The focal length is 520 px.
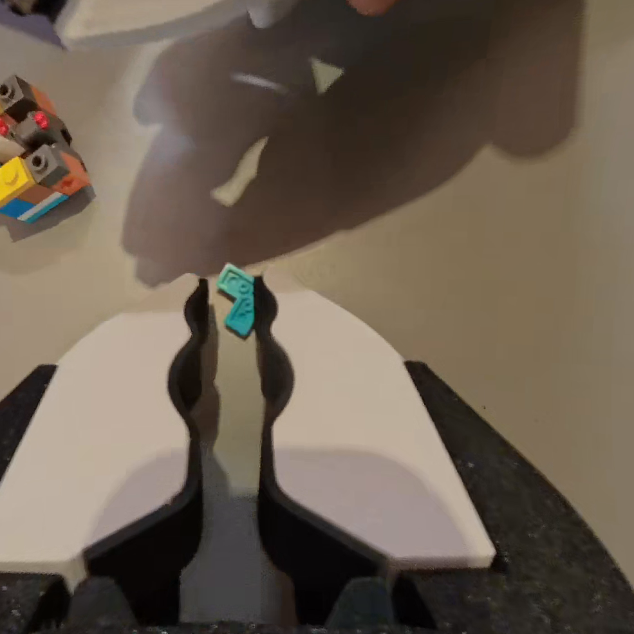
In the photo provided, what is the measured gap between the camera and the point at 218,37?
17.0cm

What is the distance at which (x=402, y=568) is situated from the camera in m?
0.07

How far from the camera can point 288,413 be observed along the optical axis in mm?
84

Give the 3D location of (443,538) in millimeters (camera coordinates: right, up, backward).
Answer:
(15, -28, -69)

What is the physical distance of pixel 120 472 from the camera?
0.232ft

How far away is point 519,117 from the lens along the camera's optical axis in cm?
17.9

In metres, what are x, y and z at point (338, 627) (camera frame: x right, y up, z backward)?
(0.002, -0.032, -0.054)

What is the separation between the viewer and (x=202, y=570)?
0.14 meters

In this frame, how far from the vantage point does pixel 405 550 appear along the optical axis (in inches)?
2.64

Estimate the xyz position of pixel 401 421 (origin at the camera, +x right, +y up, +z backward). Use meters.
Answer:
(0.012, -0.017, -0.086)

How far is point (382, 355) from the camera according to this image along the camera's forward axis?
0.10m

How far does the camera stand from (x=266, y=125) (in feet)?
0.55
